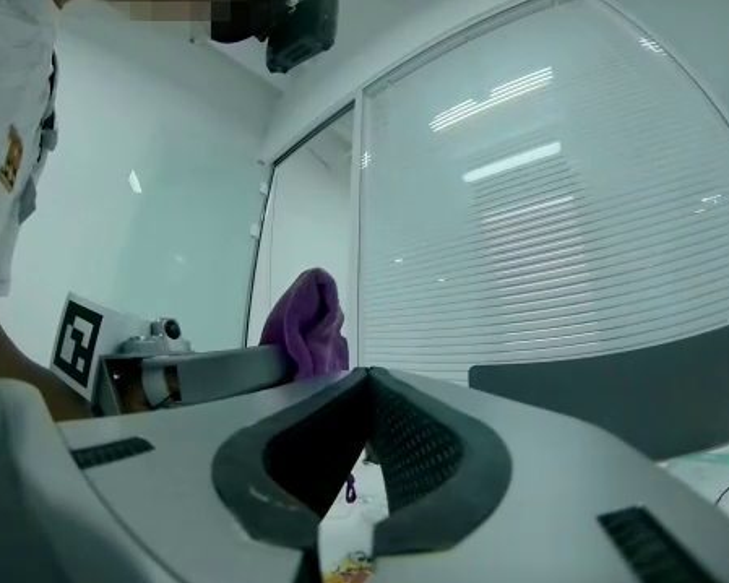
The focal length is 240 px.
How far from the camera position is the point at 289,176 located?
181.1 centimetres

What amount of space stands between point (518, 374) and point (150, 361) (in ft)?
1.973

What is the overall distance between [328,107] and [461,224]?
1215 millimetres

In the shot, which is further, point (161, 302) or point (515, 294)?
point (161, 302)

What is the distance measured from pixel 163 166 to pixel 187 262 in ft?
2.184

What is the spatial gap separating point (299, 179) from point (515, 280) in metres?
1.844

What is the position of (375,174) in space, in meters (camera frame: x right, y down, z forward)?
(0.048, -0.487, 0.945)

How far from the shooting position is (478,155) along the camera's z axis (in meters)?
0.664

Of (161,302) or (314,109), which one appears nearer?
(161,302)

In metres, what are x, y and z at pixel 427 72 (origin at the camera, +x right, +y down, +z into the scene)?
(0.305, -1.021, 0.851)

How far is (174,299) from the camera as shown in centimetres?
122.7

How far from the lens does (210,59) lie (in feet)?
4.503

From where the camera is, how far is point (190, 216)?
1.307 m

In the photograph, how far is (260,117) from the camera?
1.710 metres

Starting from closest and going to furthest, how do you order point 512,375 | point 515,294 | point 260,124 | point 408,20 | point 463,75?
point 512,375
point 515,294
point 463,75
point 408,20
point 260,124

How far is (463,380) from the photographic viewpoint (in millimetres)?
608

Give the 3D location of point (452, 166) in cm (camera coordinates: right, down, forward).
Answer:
(29.8, -41.2, 72.1)

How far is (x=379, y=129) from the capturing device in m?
0.986

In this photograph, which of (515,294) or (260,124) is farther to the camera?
(260,124)

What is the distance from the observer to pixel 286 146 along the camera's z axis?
1557mm

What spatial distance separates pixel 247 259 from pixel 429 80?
1.497 meters

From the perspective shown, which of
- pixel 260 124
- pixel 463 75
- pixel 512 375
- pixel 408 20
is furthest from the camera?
pixel 260 124

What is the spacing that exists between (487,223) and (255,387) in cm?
68.5
